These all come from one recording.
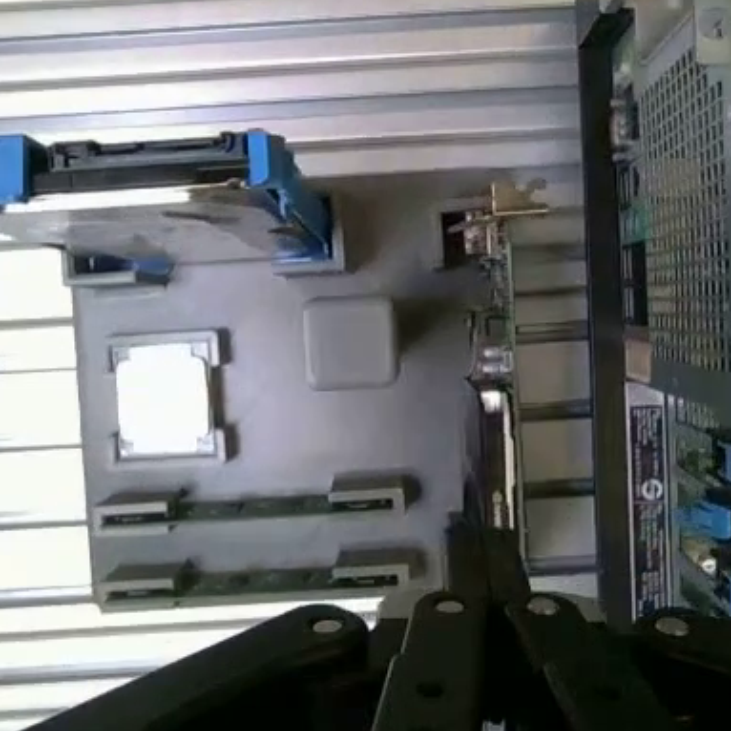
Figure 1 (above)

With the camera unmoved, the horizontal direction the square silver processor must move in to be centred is right.
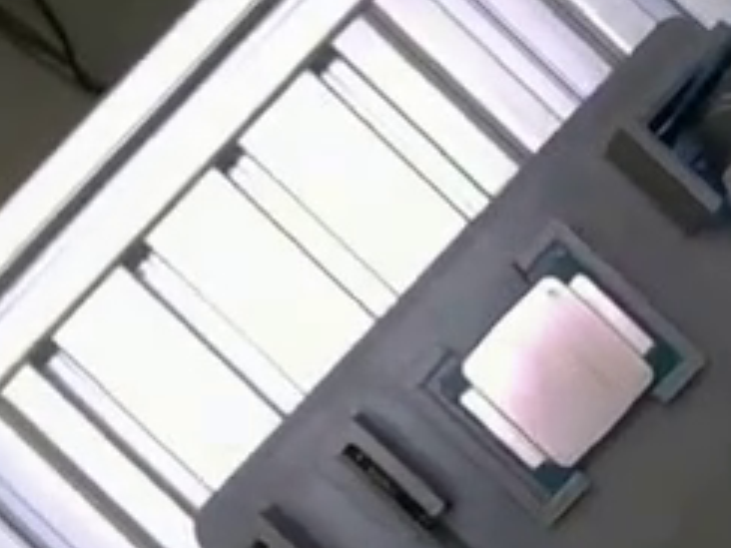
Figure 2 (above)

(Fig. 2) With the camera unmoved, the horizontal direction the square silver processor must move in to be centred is left.
